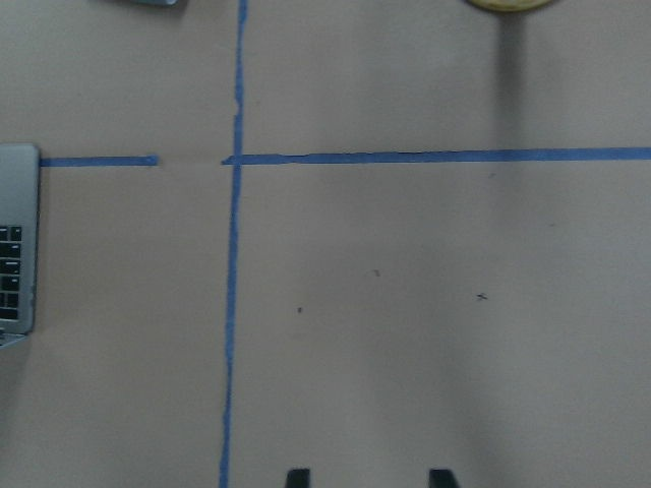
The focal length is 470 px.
the spot at <6, 103> depth from viewpoint	21.6 inches.
the spot at <525, 26> depth	16.1 inches.
distance from the spot at <366, 215> to the spot at <9, 321>	16.4 inches.
the spot at <9, 321>/the spot at <366, 215> closer to camera	The spot at <366, 215>.
the spot at <94, 86> camera depth	20.4 inches.
depth of the spot at <87, 33>	20.6 inches.
